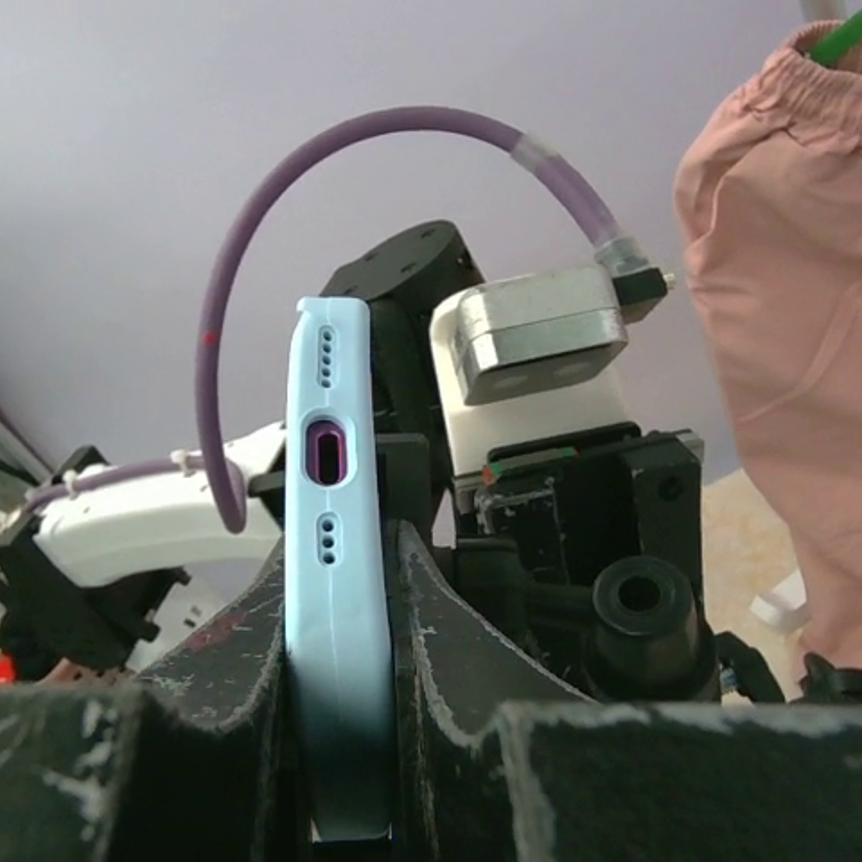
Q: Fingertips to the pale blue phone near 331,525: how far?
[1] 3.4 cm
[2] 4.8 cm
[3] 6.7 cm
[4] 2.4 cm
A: [2] 4.8 cm
